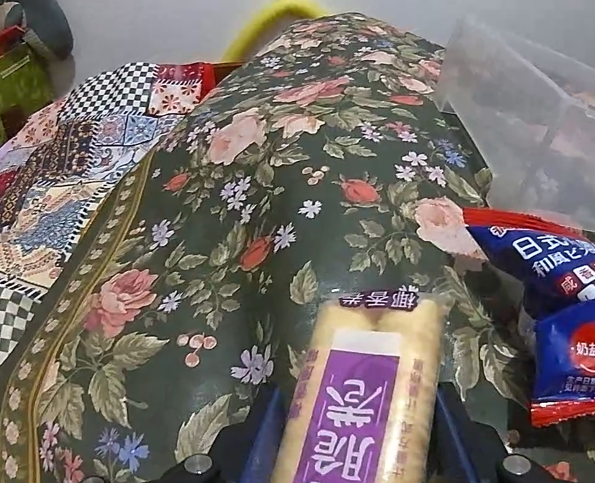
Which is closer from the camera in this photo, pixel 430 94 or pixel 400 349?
pixel 400 349

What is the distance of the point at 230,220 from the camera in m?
0.219

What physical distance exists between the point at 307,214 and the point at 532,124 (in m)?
0.112

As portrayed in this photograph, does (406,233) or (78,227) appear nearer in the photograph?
(406,233)

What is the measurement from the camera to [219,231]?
0.218 m

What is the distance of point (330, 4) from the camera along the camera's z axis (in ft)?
3.777

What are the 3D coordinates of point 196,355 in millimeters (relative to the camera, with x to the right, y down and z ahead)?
(-46, 49, 158)

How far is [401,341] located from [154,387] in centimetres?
11.0

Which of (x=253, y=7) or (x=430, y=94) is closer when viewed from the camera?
(x=430, y=94)

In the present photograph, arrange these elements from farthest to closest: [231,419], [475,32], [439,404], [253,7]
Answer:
1. [253,7]
2. [475,32]
3. [231,419]
4. [439,404]

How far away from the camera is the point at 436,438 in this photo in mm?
87

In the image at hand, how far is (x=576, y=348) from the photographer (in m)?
0.085

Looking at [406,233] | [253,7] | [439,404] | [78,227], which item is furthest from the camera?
[253,7]

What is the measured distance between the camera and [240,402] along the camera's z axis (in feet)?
0.464

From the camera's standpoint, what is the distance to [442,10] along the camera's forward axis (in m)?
1.142

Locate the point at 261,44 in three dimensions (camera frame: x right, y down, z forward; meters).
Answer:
(-0.156, -0.718, 1.238)

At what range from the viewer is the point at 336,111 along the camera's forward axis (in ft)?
0.814

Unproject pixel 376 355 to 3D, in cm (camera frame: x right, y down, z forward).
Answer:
(2.2, 3.2, 10.0)

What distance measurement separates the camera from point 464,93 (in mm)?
221

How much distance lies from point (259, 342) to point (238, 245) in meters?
0.065

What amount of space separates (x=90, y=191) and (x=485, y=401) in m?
0.552

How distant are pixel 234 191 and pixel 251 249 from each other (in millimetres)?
56

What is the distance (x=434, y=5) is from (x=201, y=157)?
1308 millimetres
